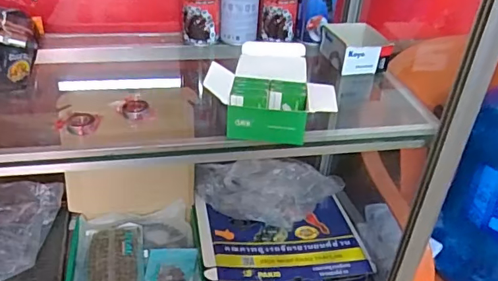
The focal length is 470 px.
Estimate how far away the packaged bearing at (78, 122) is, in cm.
56.5
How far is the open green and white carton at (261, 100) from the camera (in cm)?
62.3
